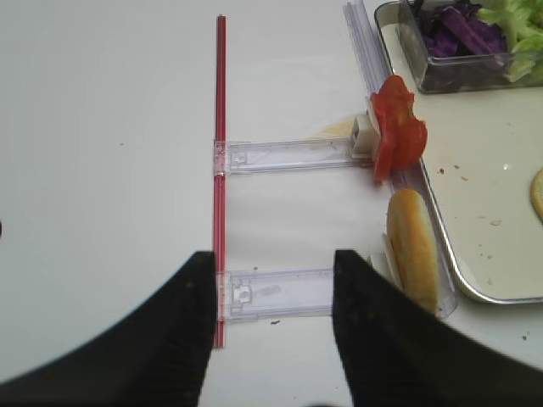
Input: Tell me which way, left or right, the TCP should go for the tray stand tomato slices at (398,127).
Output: Right
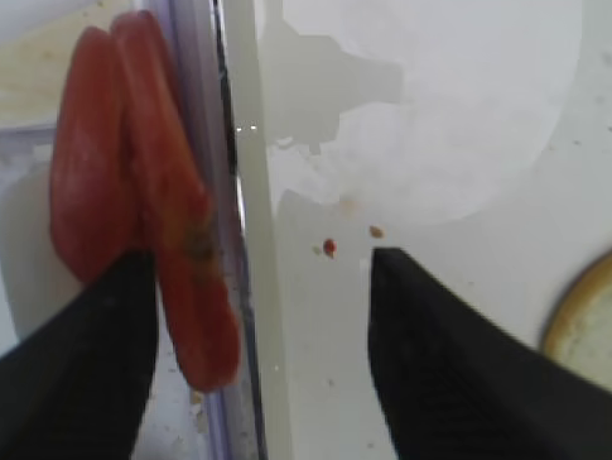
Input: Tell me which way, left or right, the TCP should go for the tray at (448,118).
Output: Right
